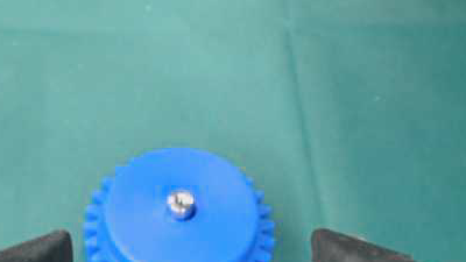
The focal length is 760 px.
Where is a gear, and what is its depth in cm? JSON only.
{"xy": [182, 242], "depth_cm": 34.4}
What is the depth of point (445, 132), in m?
0.444
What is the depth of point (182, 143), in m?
0.416
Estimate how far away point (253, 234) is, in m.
0.350
